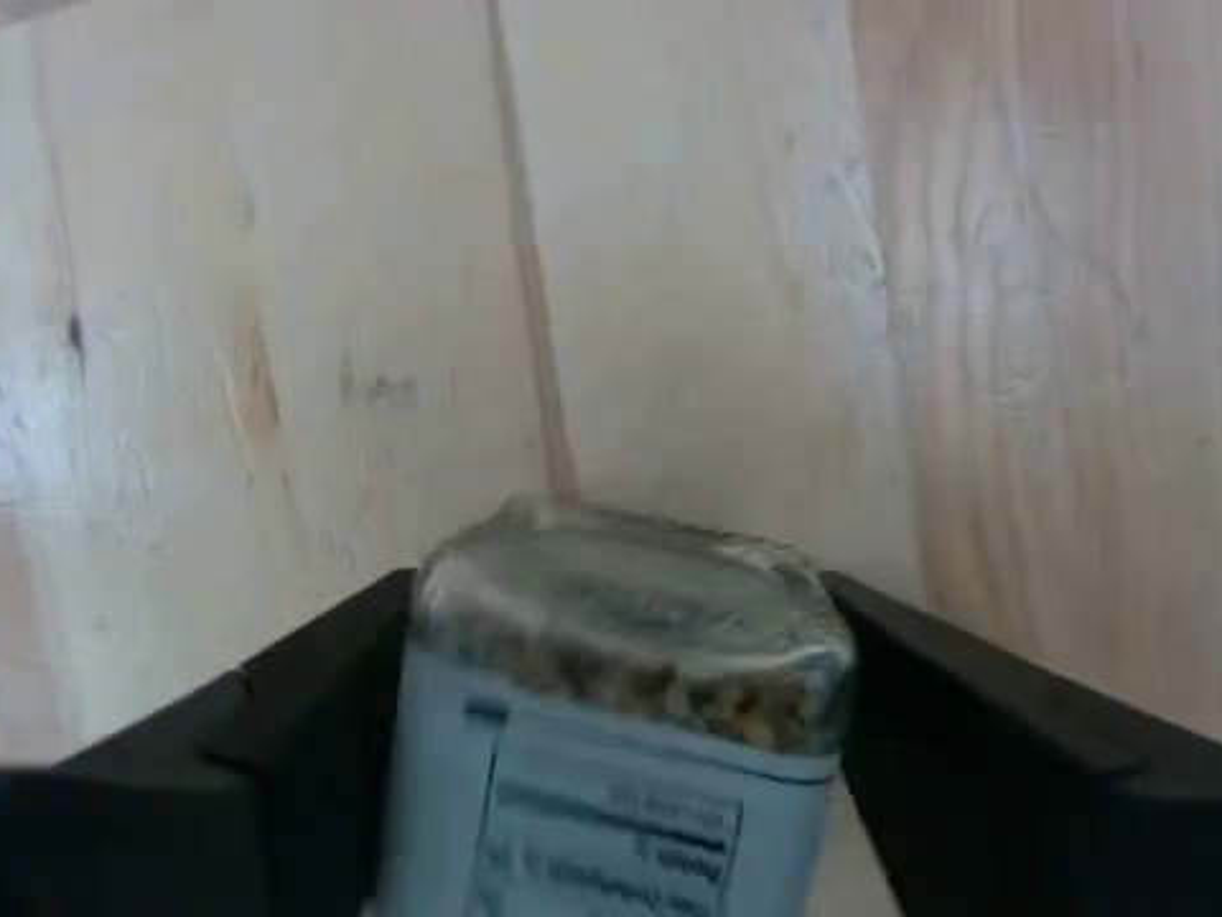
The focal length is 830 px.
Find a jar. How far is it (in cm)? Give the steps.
Pixel: (632, 653)
Edges: (401, 700), (839, 750)
Apparent size = sqrt((839 - 401)^2 + (750 - 700)^2) = 441 px
Physical size ≈ 4.1 cm
Depth = focal length * physical size / apparent size = 830 * 4.1 / 441 = 7.7 cm
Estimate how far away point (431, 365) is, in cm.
11.9
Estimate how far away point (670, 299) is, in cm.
11.0
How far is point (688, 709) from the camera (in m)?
0.07
